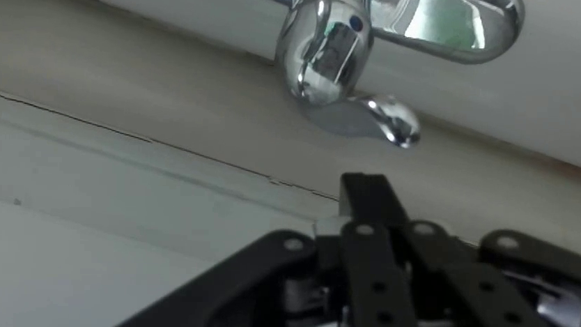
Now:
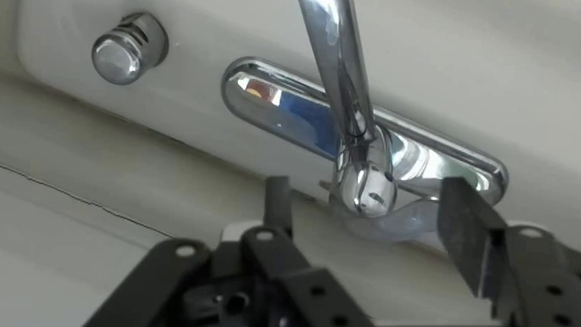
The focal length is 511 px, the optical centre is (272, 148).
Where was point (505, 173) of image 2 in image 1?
[520, 8]
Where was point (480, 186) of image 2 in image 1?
[482, 31]
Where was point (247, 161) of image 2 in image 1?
[181, 17]
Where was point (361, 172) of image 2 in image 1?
[322, 8]
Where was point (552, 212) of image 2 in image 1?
[577, 55]
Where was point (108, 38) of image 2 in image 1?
out of view
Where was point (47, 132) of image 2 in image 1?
out of view
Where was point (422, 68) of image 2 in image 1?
out of view
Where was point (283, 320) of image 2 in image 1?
on the gripper
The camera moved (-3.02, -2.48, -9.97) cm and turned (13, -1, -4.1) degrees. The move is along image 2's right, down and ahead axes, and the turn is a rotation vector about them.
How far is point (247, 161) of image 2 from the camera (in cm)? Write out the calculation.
Same point in image 1: (181, 17)
Lens distortion: small
Without the rotation = (181, 17) rotated by (-13, 1, 4.1) degrees = (198, 130)
Disparity in x = 198 - 247 = -49 px
Pixels from centre = 198 - 272 = -74 px
Depth = (focal length * move right - pixels from centre * move ahead) / disparity = (511 * (-3.02) - (-74) * (-9.97)) / (-49) = (-1543.22 - 737.78) / (-49) = -2281 / (-49) = 46.6 cm
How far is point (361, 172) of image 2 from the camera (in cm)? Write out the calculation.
Same point in image 1: (322, 8)
Lens distortion: small
Without the rotation = (322, 8) rotated by (-13, 1, 4.1) degrees = (335, 131)
Disparity in y = 131 - 172 = -41 px
Pixels from centre = 131 - 148 = -17 px
Depth = (focal length * move down - pixels from centre * move ahead) / disparity = (511 * (-2.48) - (-17) * (-9.97)) / (-41) = (-1267.28 - 169.49) / (-41) = -1436.77 / (-41) = 35.0 cm
